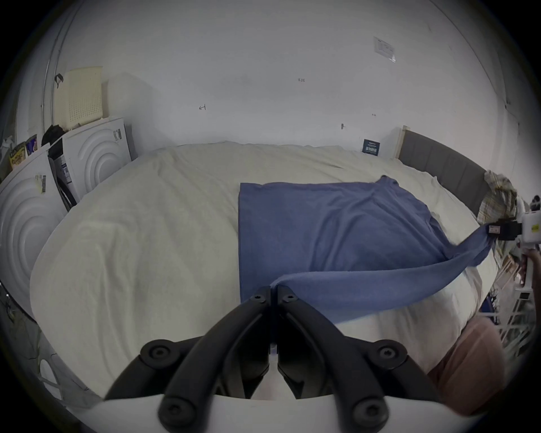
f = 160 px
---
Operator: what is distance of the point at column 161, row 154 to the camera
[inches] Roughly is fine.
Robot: Roughly 29in.
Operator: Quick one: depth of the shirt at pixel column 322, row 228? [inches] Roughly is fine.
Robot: Roughly 13in.
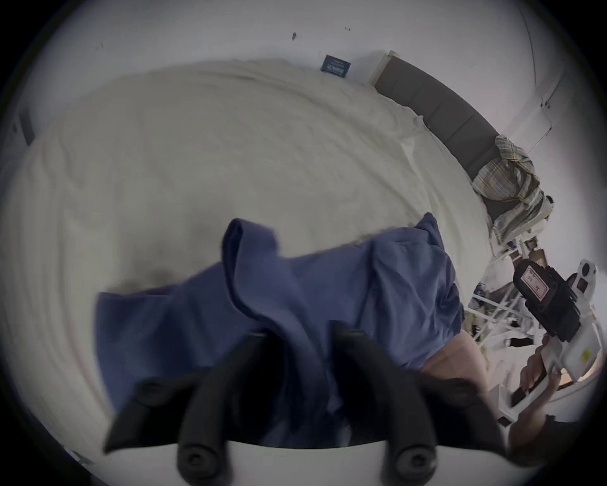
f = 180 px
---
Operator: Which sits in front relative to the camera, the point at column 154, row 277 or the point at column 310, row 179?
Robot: The point at column 154, row 277.
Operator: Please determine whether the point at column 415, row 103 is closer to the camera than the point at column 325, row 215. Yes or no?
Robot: No.
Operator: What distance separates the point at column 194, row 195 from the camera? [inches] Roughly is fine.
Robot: Roughly 7in.
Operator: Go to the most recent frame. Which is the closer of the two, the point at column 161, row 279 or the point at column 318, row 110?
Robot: The point at column 161, row 279.
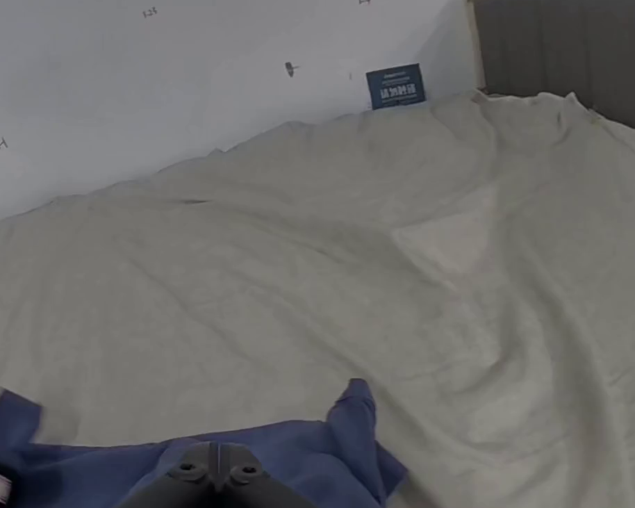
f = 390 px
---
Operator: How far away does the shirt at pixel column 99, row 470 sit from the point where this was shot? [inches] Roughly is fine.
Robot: Roughly 9in.
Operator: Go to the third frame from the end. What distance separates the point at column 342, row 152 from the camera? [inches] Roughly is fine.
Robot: Roughly 36in.
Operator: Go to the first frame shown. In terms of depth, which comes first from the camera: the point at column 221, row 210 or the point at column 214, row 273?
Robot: The point at column 214, row 273.
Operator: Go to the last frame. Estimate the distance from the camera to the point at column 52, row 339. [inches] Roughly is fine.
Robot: Roughly 16in.
